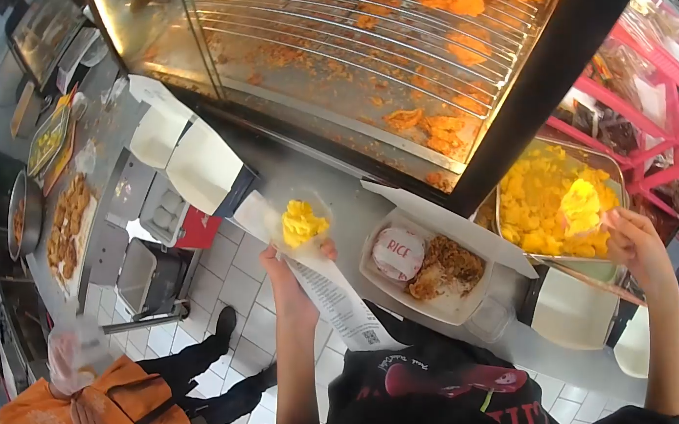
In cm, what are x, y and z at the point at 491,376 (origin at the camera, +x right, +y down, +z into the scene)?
(16.8, 19.1, 27.7)

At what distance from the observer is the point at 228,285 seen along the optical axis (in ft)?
4.75

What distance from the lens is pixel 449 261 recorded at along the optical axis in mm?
469

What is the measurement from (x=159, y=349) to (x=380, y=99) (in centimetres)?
194.6

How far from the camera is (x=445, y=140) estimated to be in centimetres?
37.7

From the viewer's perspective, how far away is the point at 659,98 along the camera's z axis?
29.8cm

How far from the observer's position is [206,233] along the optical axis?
1274 millimetres

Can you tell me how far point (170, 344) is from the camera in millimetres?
1513

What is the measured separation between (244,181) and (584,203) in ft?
1.73

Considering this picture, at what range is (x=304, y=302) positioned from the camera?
1.121 ft

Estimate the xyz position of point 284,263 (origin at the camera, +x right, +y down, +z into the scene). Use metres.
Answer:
(-0.066, 0.060, 0.352)

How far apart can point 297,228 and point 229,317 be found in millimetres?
1346

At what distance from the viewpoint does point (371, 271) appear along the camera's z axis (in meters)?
0.48

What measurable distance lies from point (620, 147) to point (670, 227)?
265mm

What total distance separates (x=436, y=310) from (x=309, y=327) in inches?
8.91

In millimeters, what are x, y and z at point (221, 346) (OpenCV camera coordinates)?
(-641, 671, 1374)

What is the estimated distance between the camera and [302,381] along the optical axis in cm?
33.8

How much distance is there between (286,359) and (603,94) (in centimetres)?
60.7
